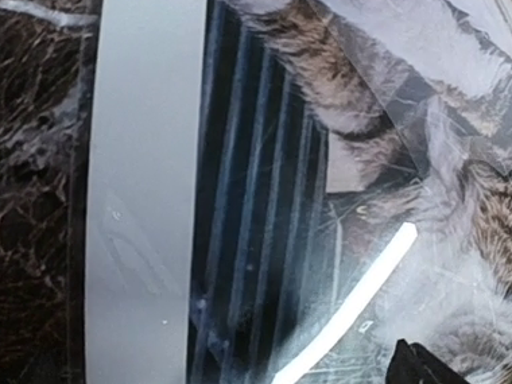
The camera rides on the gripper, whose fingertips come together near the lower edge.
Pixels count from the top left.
So is the grey cat left of the fingers, or right of them? Return JSON. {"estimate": "right"}
